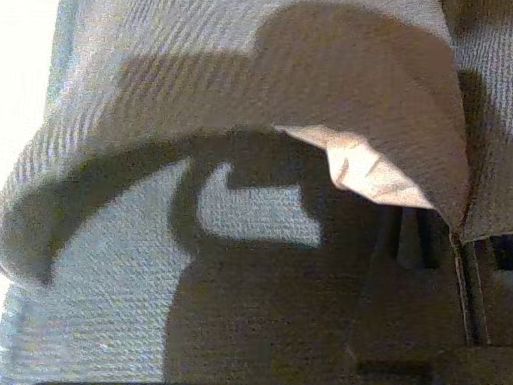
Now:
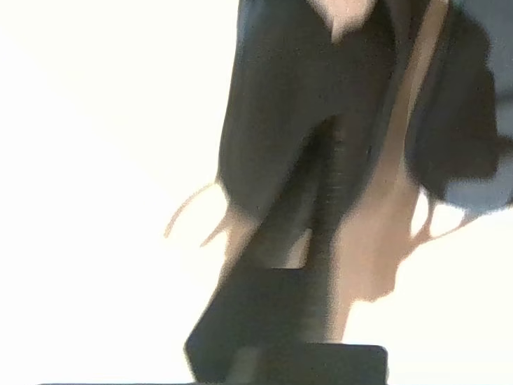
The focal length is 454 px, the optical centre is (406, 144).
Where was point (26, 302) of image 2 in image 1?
out of view
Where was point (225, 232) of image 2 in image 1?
out of view
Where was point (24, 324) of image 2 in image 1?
out of view
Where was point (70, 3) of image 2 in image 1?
out of view
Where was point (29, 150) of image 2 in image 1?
out of view
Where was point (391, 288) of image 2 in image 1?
out of view
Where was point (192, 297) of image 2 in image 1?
out of view
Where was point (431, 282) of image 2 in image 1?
out of view
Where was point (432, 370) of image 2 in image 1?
out of view
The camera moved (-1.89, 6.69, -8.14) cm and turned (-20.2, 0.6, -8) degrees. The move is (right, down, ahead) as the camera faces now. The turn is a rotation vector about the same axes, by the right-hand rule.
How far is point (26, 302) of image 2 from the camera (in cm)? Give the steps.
In image 1: out of view, so can't triangulate
Depth by eye: about 25.6 cm
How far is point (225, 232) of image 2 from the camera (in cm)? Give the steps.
In image 1: out of view, so can't triangulate
Depth by eye: about 25.5 cm
